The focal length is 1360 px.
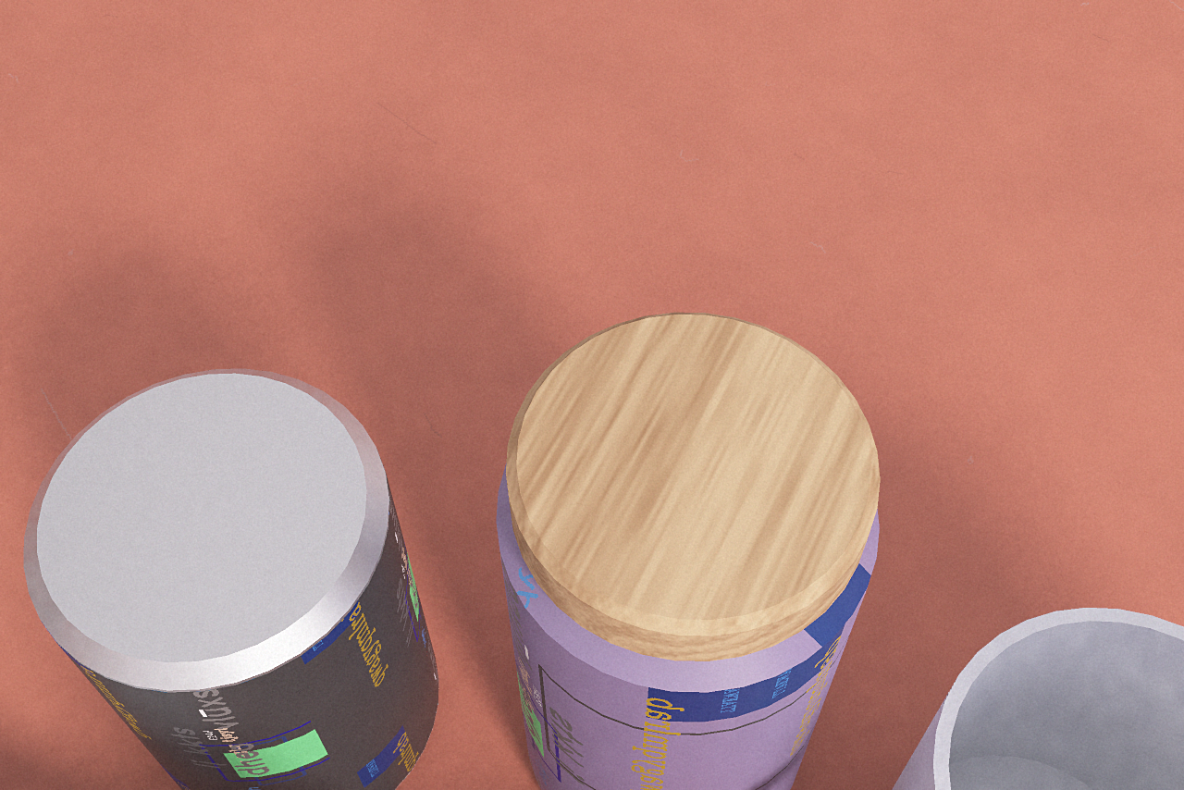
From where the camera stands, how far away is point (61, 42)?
0.51 metres

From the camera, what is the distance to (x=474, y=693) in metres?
0.37

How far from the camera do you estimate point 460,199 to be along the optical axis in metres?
0.47

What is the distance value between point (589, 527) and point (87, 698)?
201 millimetres

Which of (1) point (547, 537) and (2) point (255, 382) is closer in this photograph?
(1) point (547, 537)

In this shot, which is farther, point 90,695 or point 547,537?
point 90,695

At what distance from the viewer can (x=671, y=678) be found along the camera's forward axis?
23.8 cm

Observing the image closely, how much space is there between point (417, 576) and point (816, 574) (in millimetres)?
183

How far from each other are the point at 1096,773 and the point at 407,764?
17.4cm

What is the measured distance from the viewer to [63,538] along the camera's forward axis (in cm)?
27.2

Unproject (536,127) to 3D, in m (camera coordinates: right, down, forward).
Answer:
(-0.020, -0.095, 0.484)

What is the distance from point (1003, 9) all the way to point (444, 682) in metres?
0.33

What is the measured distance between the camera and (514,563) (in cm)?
25.1

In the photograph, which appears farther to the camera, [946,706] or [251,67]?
[251,67]

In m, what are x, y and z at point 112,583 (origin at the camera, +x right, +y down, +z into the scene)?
(-0.094, 0.037, 0.267)

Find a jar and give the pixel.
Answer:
[683,553]

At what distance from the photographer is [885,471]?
0.41m

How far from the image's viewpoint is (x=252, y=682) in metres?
0.26
